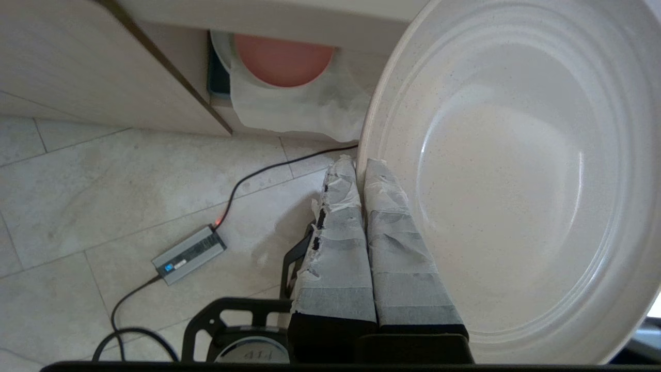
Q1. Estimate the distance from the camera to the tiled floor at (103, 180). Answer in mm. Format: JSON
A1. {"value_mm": 1108}

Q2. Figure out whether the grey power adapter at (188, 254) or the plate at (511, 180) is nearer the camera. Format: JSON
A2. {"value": "plate"}

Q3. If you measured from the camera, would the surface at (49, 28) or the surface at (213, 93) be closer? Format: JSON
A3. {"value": "surface at (49, 28)"}

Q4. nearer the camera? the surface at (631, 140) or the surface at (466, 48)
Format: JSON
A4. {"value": "surface at (466, 48)"}

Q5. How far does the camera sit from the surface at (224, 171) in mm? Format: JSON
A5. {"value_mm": 1158}

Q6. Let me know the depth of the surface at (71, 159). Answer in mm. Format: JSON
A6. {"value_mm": 1090}

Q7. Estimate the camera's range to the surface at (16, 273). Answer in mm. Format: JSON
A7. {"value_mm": 1096}

